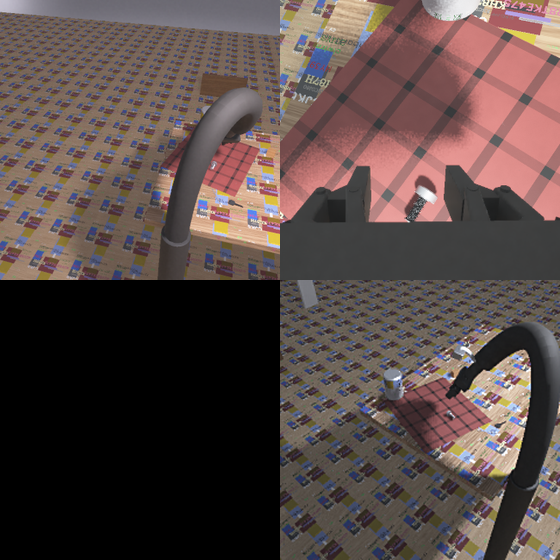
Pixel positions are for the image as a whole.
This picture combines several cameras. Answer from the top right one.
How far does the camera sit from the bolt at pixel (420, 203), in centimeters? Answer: It's about 25.1 cm away.
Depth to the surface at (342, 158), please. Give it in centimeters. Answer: 28.1 cm from the camera.
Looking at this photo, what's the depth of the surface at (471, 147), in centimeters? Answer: Close to 28.0 cm.
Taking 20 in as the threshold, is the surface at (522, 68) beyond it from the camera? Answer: nope
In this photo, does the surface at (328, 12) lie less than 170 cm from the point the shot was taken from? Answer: yep
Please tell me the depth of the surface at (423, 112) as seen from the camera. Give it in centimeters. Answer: Close to 29.3 cm.
